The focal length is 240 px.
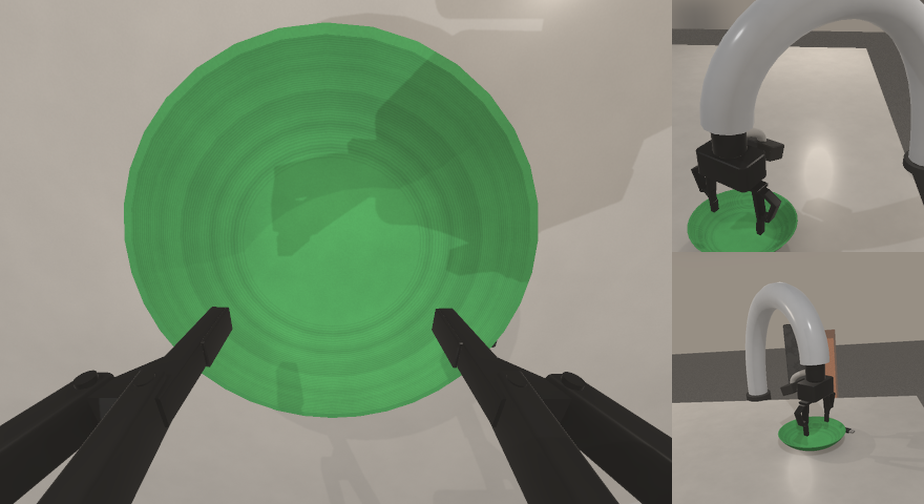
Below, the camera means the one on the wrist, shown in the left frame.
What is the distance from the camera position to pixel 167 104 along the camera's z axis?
8.5 cm

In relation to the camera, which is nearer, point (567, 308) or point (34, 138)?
point (34, 138)

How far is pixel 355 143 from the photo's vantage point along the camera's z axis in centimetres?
11.1

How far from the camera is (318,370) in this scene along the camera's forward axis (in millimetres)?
142

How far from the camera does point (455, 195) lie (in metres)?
0.112

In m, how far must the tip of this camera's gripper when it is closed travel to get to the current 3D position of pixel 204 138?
0.090

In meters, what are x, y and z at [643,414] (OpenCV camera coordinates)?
(0.218, 0.115, 0.173)

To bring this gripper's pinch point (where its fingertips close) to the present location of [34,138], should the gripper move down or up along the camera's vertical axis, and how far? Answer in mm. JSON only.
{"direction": "up", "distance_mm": 83}

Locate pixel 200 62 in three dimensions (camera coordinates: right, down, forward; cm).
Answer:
(-6.0, -8.4, 10.8)

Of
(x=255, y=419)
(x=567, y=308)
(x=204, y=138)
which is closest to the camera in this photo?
(x=204, y=138)

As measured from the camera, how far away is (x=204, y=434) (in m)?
0.186

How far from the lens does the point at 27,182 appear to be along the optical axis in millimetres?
126

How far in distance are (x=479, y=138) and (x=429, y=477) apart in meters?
0.251

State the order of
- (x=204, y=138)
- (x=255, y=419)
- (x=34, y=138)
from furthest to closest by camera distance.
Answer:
(x=255, y=419), (x=34, y=138), (x=204, y=138)

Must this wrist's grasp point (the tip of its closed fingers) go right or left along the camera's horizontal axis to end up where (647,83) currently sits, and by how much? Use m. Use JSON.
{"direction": "right", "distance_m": 0.140}

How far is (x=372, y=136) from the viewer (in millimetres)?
108

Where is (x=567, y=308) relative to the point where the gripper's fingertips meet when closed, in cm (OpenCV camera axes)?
(14.0, 0.7, 4.6)

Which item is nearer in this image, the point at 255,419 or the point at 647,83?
the point at 647,83

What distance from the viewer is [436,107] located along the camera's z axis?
0.092 metres

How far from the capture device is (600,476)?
0.642 ft

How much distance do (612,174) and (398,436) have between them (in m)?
0.208

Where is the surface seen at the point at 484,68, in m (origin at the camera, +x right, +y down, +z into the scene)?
(0.065, -0.081, 0.108)

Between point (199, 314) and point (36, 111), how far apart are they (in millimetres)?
122

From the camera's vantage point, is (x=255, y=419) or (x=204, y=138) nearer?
(x=204, y=138)

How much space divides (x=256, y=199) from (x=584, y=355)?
0.224 m

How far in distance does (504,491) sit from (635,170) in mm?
253

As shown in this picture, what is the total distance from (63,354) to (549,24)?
1.056 ft
